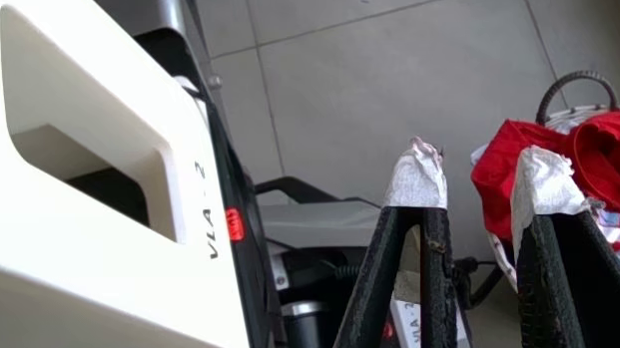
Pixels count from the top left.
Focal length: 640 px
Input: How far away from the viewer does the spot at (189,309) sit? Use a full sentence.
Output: The camera is separated from the spot at (189,309) by 34.7 cm.
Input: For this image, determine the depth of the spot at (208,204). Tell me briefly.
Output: The spot at (208,204) is at a depth of 42.4 cm.
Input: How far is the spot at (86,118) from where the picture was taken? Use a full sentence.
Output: The spot at (86,118) appears at a camera distance of 35.1 cm.
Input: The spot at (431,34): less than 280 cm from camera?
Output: yes
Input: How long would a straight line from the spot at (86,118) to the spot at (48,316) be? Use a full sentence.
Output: The vector from the spot at (86,118) to the spot at (48,316) has a length of 11.8 cm.
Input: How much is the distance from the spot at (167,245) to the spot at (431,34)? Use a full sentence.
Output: Measured point to point, the spot at (167,245) and the spot at (431,34) are 119.4 cm apart.
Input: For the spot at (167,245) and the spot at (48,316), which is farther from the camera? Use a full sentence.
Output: Measured from the camera, the farther of the spot at (167,245) and the spot at (48,316) is the spot at (167,245).
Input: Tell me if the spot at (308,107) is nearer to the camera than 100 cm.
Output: no
